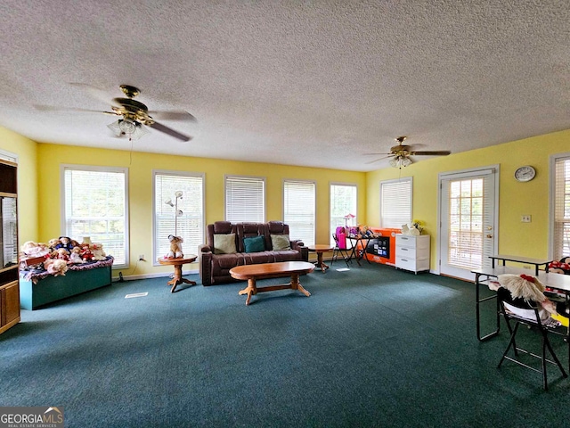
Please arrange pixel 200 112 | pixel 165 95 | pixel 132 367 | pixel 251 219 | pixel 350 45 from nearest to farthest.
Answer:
1. pixel 350 45
2. pixel 132 367
3. pixel 165 95
4. pixel 200 112
5. pixel 251 219

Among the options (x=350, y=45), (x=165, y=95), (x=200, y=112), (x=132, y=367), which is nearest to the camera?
(x=350, y=45)

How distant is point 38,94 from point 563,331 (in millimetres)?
6145

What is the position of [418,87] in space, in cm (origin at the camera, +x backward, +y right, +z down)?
(-233, 128, -121)

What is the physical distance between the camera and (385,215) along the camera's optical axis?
668 centimetres

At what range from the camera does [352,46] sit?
69.6 inches

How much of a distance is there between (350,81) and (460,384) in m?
2.68

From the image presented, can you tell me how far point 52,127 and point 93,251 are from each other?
2.04 metres

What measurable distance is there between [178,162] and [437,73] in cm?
473

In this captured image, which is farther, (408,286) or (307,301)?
(408,286)

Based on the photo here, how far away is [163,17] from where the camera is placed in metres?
1.49

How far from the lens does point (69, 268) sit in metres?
3.73

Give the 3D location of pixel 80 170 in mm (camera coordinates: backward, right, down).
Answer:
(-4488, -3781, -799)

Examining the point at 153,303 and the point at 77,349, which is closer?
the point at 77,349

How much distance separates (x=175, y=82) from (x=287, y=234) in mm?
4011

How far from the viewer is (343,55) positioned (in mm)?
1870

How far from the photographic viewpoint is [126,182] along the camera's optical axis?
4773 millimetres

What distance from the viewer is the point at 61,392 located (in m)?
1.79

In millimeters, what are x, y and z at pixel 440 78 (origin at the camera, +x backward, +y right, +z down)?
(-2156, 1381, -1207)

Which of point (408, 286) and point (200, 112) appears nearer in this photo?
point (200, 112)

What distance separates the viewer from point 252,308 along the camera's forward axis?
11.2 ft

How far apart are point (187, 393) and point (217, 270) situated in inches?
110

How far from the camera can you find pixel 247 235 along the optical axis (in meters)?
5.42
